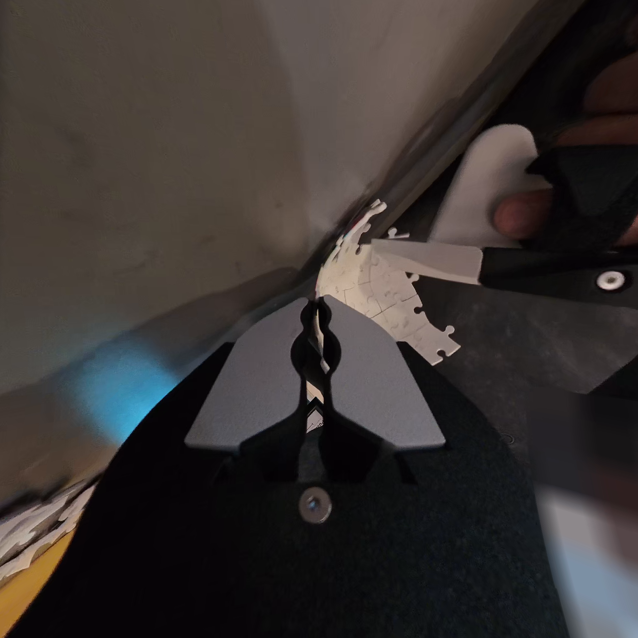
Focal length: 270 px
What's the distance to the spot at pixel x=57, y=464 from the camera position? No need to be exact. Approx. 0.08 m
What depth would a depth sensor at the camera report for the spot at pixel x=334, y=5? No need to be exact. Approx. 0.03 m
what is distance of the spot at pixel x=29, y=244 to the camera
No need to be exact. Approx. 0.03 m
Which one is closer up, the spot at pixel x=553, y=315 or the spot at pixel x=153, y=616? The spot at pixel x=153, y=616
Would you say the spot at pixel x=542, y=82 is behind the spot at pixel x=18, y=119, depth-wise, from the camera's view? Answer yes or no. Yes
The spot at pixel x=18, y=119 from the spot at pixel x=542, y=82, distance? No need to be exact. Approx. 0.23 m
